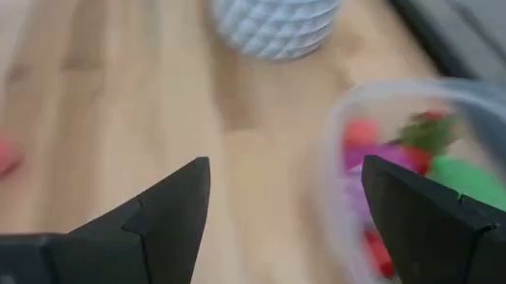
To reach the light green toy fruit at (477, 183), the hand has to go right.
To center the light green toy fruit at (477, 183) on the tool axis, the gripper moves 13 cm right and 5 cm down.
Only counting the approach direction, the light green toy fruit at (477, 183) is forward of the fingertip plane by 7 cm.
